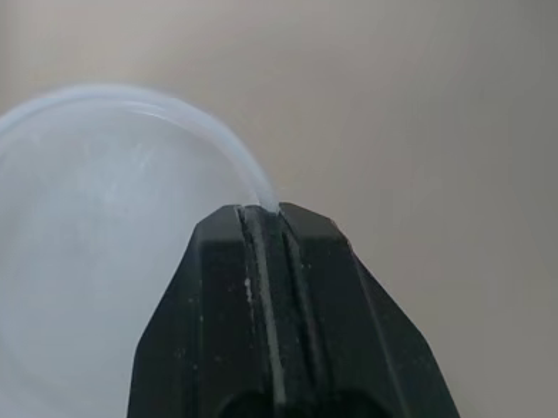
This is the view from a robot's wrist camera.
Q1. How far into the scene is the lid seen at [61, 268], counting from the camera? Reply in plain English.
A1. 9.9 centimeters, roughly.

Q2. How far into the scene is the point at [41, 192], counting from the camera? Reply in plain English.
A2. 9.8 centimeters, roughly.

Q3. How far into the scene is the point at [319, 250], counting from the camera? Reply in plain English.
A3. 7.3 centimeters, roughly.

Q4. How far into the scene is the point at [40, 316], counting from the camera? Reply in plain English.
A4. 9.7 centimeters, roughly.

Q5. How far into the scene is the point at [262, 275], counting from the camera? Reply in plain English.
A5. 6.9 centimeters, roughly.

